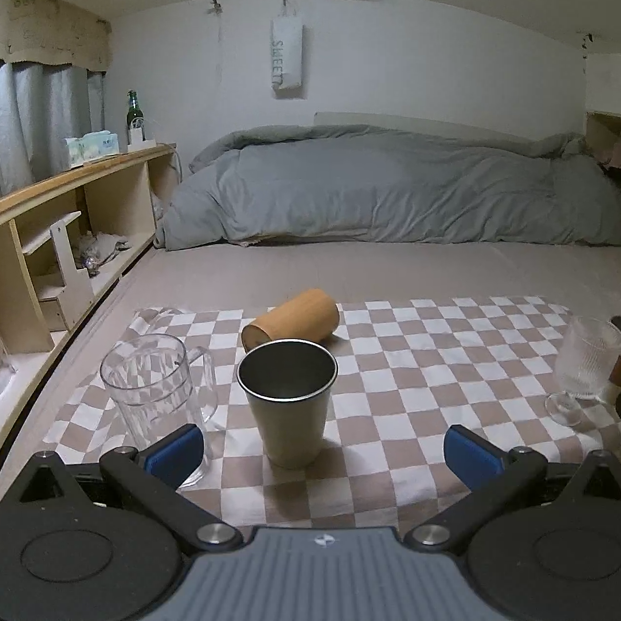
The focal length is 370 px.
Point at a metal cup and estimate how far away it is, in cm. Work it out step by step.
Position in the image: (288, 377)
Endpoints: (269, 458), (294, 338)
Size in pixels = √((294 - 269)² + (458 - 338)²) = 123 px
True size ≈ 11.6 cm
Depth = focal length × true size / size in pixels = 370 × 11.6 / 123 = 34.9 cm
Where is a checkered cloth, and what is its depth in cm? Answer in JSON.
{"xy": [420, 366], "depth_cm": 46.9}
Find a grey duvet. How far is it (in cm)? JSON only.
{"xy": [363, 182], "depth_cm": 109.3}
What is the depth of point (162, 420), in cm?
26.5
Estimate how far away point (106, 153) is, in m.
0.840
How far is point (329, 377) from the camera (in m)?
0.313
